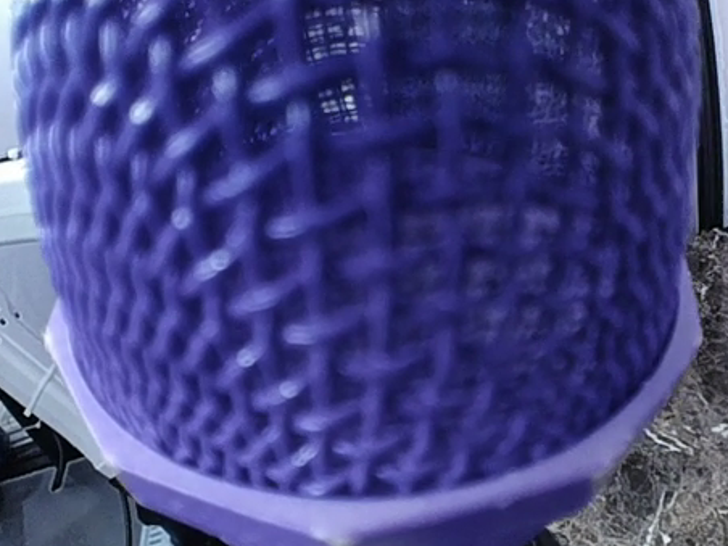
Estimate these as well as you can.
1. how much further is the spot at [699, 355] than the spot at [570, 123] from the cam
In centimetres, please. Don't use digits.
forty-six centimetres
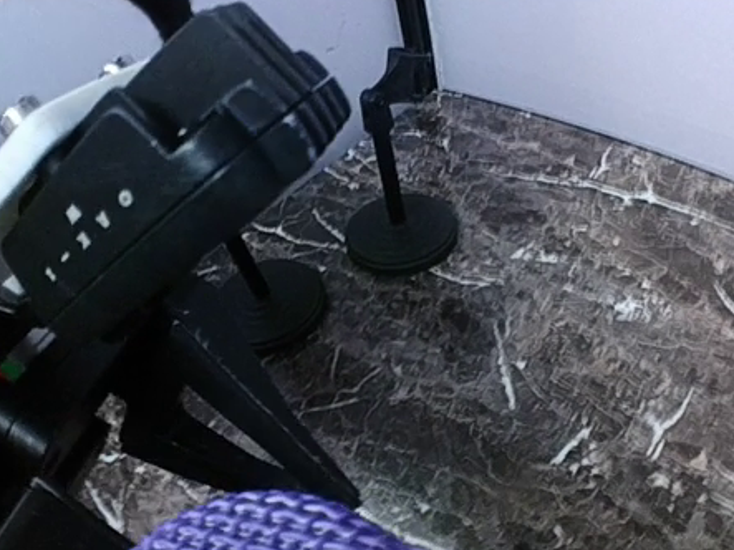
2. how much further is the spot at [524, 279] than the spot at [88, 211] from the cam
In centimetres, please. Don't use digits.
forty-three centimetres
